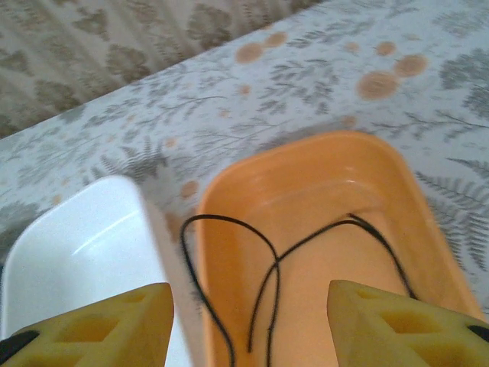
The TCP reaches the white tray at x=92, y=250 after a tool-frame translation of 179 mm left, 145 mm down and 212 mm forward.
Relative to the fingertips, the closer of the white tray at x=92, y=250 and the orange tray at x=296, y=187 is the orange tray.
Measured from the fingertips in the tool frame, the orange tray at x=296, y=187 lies 47 mm right, 52 mm down and 186 mm forward.
